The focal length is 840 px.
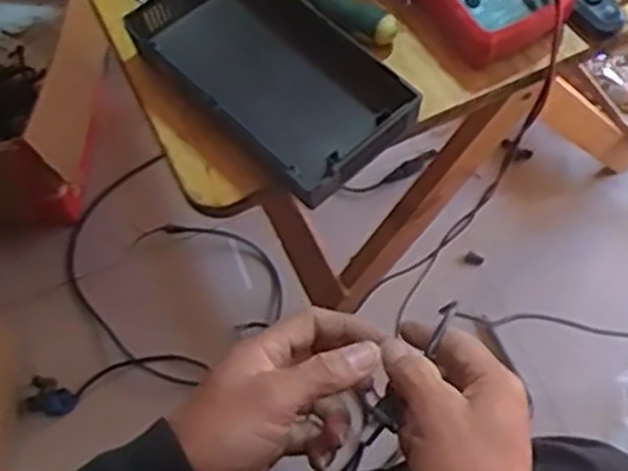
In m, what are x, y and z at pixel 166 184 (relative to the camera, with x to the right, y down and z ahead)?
(-0.188, -0.066, 1.119)

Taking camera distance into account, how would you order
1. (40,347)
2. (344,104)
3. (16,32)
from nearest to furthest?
(344,104) → (40,347) → (16,32)

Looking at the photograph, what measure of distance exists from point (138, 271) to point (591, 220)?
0.60 meters

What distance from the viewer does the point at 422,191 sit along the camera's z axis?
85.2cm

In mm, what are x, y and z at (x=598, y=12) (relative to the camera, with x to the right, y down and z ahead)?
(196, -154, 557)

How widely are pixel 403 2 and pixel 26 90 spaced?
67.6 centimetres

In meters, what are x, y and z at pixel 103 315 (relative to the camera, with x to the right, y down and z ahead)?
(-0.258, 0.099, 1.092)

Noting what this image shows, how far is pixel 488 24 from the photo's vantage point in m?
0.54

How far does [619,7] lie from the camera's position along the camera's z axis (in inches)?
22.28

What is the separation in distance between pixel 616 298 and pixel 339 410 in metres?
0.67

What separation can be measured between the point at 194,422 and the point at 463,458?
139 millimetres

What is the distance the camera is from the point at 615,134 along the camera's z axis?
1.00 m

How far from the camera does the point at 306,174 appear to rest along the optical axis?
52.1 centimetres

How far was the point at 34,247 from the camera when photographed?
1121mm

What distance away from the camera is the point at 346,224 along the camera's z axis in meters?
1.14

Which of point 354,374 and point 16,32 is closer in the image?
point 354,374

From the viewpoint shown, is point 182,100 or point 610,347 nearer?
point 182,100

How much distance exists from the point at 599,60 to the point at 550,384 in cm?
46.2

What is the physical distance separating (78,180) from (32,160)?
12.5 cm

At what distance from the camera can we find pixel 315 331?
501 mm

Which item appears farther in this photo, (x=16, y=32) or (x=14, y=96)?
(x=16, y=32)

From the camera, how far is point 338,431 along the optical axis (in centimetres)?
48.8

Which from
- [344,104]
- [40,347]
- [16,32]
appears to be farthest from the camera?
[16,32]
